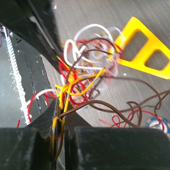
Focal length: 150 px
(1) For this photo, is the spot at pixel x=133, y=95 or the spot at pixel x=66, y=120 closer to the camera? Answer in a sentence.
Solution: The spot at pixel x=66, y=120 is in front.
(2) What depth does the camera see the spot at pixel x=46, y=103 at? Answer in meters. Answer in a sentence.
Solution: I'd estimate 0.422 m.
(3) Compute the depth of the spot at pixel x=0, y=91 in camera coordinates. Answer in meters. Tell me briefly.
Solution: Roughly 0.522 m.
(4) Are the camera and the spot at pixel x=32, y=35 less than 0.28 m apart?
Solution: Yes
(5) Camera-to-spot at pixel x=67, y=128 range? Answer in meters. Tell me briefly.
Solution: Maybe 0.078 m.
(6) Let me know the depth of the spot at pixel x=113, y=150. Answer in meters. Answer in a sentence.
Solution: That's 0.033 m.
